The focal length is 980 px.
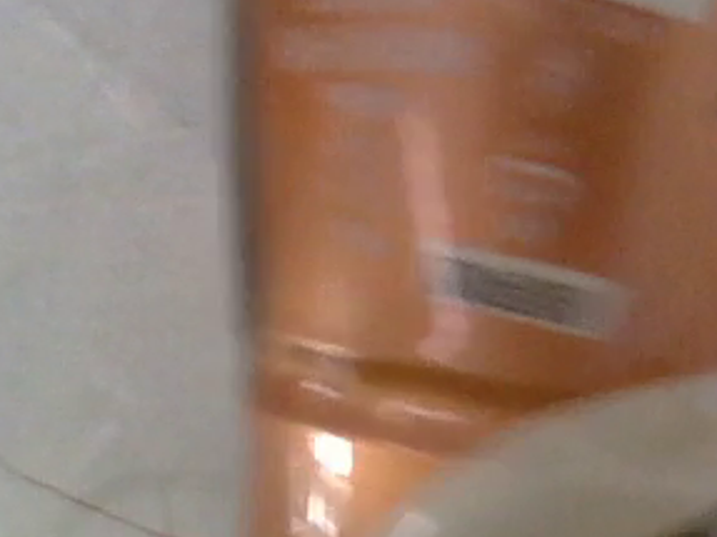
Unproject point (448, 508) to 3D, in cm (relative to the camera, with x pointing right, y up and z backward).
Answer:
(0.6, -1.6, -6.4)

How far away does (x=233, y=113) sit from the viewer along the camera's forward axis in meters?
0.106

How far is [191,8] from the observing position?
10.9 cm

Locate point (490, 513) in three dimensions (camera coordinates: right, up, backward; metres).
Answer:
(0.009, -0.016, -0.064)

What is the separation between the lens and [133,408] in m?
0.101

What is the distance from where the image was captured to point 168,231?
0.342 feet

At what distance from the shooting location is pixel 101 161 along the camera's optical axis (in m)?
0.106

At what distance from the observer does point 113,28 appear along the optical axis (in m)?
0.109

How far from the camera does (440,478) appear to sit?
6.4 centimetres

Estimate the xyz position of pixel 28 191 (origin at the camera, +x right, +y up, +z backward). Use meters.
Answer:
(-0.033, 0.008, -0.106)

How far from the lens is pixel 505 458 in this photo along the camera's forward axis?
0.209 ft

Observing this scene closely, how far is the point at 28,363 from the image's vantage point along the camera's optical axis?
10.2 cm
